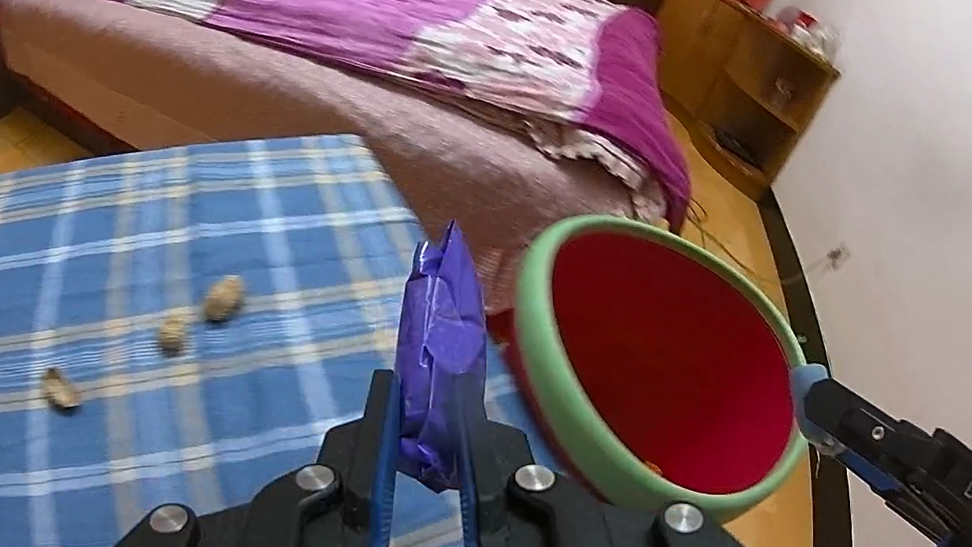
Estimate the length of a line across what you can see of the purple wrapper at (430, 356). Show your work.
Actual span ≈ 2.4 cm
Edge pixels: (396, 356), (485, 356)
Span in pixels = 485 - 396 = 89 px
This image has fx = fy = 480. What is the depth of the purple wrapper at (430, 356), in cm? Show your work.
Distance from the camera = focal length · actual span / span in pixels = 480 · 2.4 / 89 = 12.9 cm
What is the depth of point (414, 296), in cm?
13.8
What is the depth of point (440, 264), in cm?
14.3
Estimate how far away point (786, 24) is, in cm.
188.5
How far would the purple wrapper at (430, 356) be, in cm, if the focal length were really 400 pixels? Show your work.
Distance from the camera = focal length · actual span / span in pixels = 400 · 2.4 / 89 = 10.8 cm
